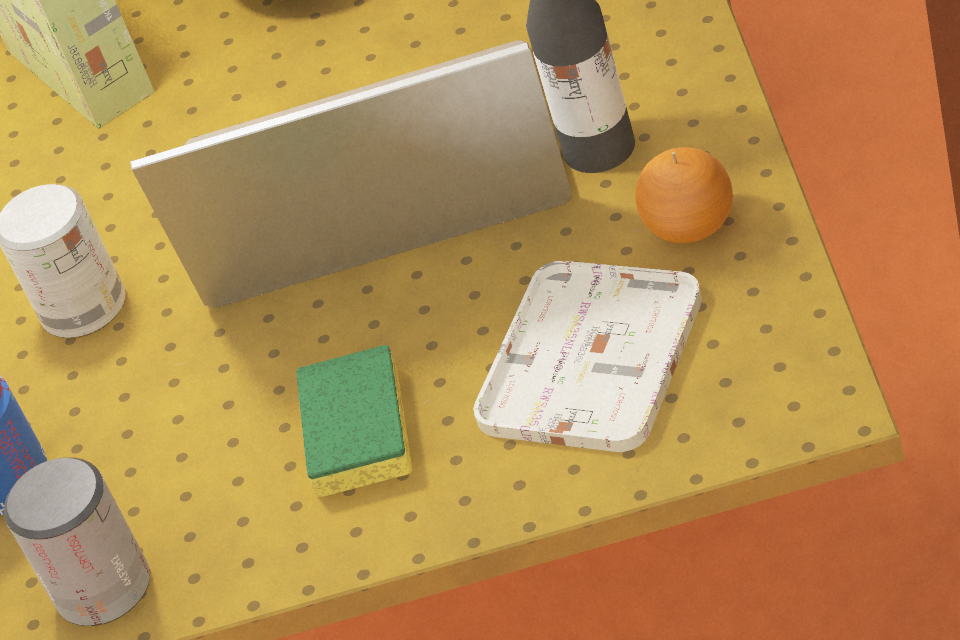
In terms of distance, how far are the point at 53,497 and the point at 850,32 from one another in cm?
198.2

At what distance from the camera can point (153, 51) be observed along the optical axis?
90.06 inches

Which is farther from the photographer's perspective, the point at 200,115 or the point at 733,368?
the point at 200,115

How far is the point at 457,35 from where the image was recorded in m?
2.198

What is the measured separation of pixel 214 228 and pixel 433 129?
7.48 inches

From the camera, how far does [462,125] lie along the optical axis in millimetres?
1904

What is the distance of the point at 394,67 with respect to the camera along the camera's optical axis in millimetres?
2188

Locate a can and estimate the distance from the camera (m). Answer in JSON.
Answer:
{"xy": [77, 541], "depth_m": 1.754}

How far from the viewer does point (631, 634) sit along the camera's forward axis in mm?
2861

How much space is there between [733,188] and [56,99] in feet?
2.165

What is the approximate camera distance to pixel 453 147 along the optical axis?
1923 millimetres

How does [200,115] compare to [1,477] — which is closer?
[1,477]

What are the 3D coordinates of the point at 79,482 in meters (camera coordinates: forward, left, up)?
(1.769, 0.283, -0.115)

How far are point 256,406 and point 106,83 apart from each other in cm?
41.6

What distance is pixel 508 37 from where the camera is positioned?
2179mm

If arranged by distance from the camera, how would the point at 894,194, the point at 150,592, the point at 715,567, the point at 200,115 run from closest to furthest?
1. the point at 150,592
2. the point at 200,115
3. the point at 715,567
4. the point at 894,194

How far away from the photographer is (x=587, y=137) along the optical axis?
2004 mm

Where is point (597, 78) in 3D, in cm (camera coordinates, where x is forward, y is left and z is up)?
(196.6, -9.2, 18.9)
